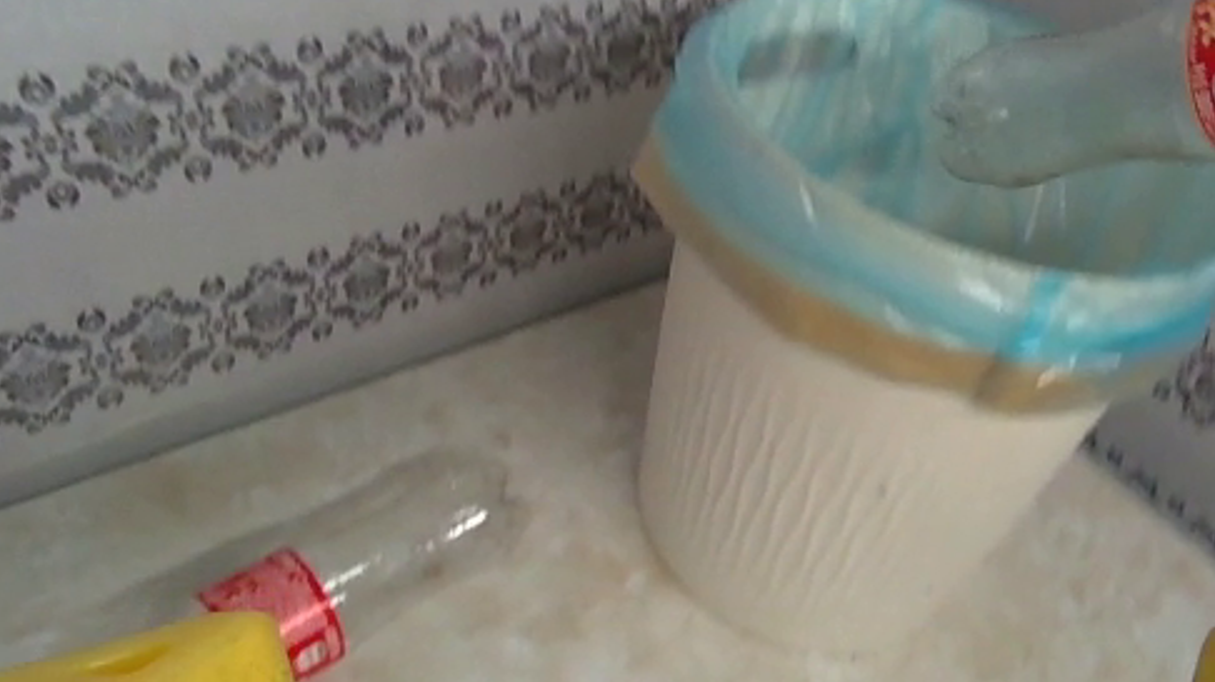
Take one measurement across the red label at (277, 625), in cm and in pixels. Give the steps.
Actual size: about 5.7 cm
Edges: (248, 569), (305, 677)
Size in pixels = sqrt((305 - 248)^2 + (677 - 569)^2) = 122 px
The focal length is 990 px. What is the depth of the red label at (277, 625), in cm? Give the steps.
Distance from the camera = focal length * actual size / size in pixels = 990 * 5.7 / 122 = 46.3 cm
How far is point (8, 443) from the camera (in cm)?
50.8
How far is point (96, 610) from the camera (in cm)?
48.5
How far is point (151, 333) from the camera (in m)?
0.527
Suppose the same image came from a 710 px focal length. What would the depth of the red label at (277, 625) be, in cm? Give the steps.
Distance from the camera = focal length * actual size / size in pixels = 710 * 5.7 / 122 = 33.2 cm
